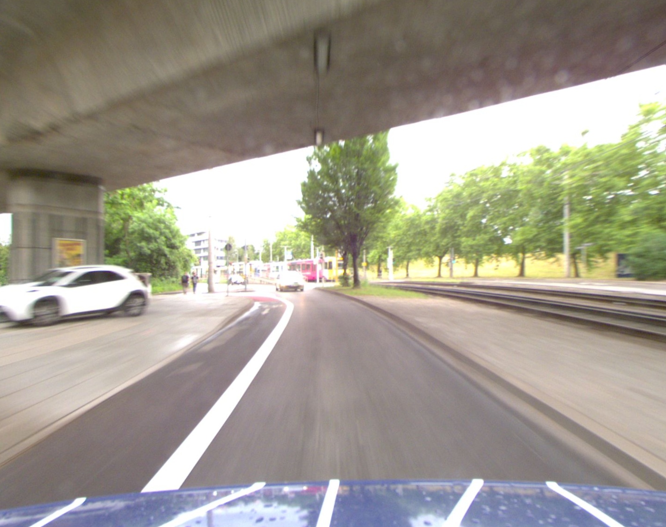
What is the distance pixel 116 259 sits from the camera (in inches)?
1703

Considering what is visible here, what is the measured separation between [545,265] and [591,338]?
214ft

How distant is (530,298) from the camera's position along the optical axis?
17736 mm

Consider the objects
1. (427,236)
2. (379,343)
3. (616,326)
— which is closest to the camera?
(379,343)

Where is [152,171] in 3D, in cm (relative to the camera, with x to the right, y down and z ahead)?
(-876, -444, 2060)

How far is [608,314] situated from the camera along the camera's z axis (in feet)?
38.8

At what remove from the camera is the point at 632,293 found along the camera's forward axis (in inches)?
731

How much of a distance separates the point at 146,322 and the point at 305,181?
588 inches

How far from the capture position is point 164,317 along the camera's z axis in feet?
44.1

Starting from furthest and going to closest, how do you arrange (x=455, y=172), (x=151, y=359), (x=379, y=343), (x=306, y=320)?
(x=455, y=172), (x=306, y=320), (x=379, y=343), (x=151, y=359)

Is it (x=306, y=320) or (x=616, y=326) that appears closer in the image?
(x=616, y=326)

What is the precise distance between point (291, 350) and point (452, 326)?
4.13m

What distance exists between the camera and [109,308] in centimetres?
1206

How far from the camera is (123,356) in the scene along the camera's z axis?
7.87 meters

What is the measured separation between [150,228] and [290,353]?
123ft

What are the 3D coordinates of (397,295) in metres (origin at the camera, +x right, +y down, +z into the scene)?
(3.16, 1.60, 20.89)

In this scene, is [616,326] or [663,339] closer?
[663,339]

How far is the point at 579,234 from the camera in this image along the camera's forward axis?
36593mm

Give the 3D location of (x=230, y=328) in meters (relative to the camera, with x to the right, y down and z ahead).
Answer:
(-2.85, 1.79, 11.74)

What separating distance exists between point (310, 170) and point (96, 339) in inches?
676

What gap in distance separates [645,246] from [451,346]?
29989mm

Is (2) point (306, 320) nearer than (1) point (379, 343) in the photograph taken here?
No

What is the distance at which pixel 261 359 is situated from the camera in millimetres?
7761
